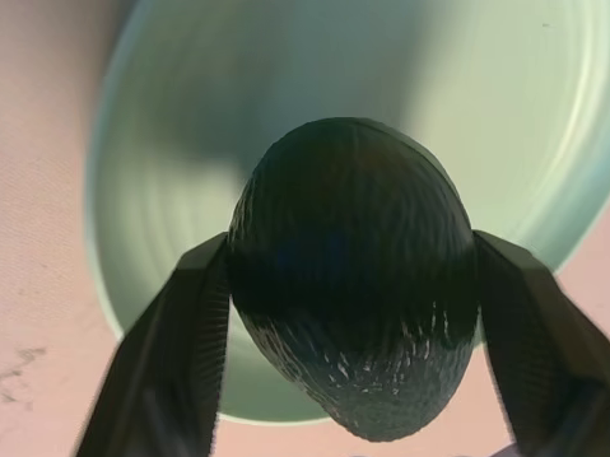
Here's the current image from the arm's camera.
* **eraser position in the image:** Can't see any eraser.
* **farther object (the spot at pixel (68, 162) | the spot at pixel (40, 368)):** The spot at pixel (40, 368).
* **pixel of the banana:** No banana in view.
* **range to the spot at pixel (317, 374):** 4 inches.
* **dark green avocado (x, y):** (354, 290)
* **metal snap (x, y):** Not in view.
